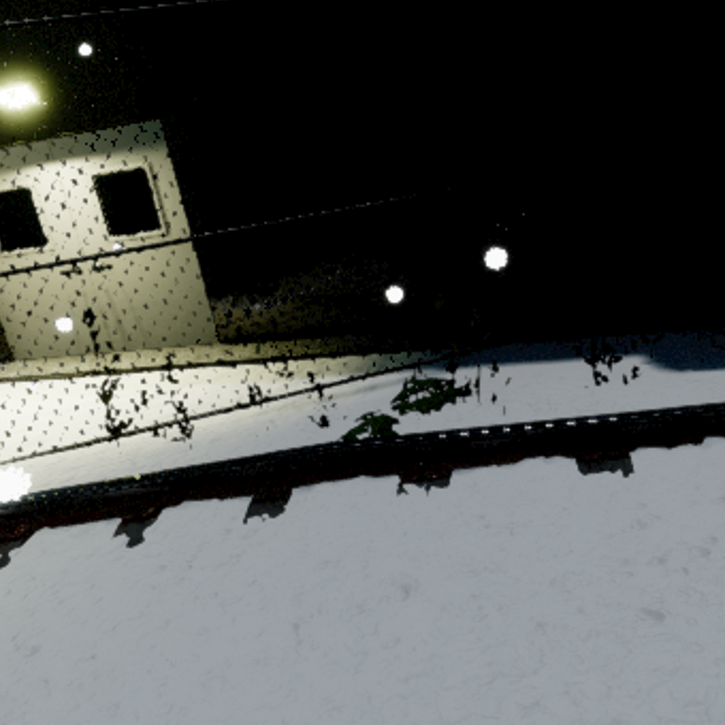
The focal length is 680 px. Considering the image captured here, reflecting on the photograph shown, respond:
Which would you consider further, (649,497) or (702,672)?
(649,497)

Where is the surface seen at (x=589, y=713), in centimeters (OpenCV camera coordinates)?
(68, 104, 200)

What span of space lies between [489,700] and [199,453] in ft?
9.36

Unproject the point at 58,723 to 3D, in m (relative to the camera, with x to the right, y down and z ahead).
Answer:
(-1.00, 1.22, 2.55)

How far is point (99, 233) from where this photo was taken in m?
8.08

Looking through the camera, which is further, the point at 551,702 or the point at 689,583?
the point at 689,583

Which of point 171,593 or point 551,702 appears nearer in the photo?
point 551,702

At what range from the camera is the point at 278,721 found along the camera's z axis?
2302mm

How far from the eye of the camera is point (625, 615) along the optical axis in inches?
92.5

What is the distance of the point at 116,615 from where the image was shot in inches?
123

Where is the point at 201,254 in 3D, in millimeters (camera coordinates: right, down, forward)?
(-1675, -1186, 7615)

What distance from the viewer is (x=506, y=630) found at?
242 centimetres

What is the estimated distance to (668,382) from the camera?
4.15 m

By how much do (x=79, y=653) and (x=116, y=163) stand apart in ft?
19.6

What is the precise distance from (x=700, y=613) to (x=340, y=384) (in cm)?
383

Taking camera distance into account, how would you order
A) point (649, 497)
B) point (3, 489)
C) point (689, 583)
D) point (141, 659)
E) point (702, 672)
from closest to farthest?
point (702, 672) < point (689, 583) < point (141, 659) < point (649, 497) < point (3, 489)

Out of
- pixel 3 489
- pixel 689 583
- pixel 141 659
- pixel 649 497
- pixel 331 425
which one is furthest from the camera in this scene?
pixel 331 425

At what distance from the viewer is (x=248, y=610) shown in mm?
2929

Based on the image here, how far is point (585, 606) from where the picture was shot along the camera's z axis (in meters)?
2.47

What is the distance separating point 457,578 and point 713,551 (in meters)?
1.02

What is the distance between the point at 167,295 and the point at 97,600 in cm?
524

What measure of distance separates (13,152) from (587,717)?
8302 mm

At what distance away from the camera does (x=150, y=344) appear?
840cm
